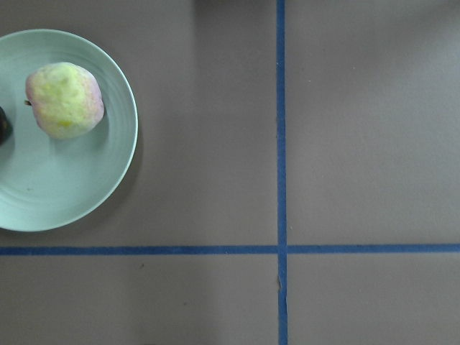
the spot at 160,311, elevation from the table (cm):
0.0
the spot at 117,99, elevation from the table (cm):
1.8
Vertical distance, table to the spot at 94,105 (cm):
5.0
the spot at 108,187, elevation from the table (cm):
2.6
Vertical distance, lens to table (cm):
38.8
